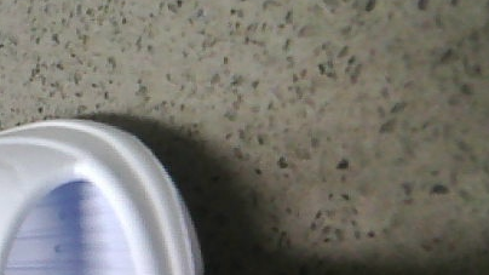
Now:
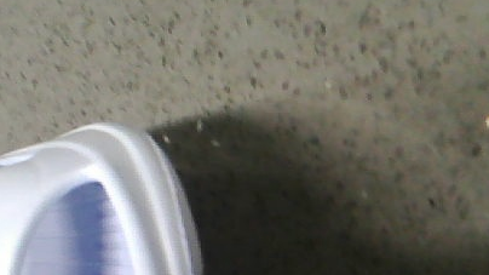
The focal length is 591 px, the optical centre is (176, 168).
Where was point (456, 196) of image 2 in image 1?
[349, 58]
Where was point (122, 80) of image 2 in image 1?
out of view
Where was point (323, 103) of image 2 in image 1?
out of view
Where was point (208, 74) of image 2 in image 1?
out of view
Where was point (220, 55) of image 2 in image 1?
out of view
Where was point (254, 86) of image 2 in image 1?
out of view
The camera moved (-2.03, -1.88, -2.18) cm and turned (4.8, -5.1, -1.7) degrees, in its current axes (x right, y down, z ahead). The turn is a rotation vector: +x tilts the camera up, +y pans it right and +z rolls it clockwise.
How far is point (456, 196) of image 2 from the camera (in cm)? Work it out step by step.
In image 1: (349, 58)
Lens distortion: small
Corrected for the turn = (349, 58) rotated by (-4.8, 5.1, 1.7) degrees = (408, 112)
Shift in y = 112 - 196 = -84 px
Pixels from centre = 112 - 168 = -56 px
Depth = (focal length · move down - pixels from centre · move ahead) / shift = (591 · (-1.88) - (-56) · (-2.18)) / (-84) = (-1111.08 - 122.08) / (-84) = -1233.16 / (-84) = 14.7 cm
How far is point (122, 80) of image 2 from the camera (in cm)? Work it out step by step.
In image 1: out of view, so can't triangulate
Depth by eye ≈ 24.0 cm
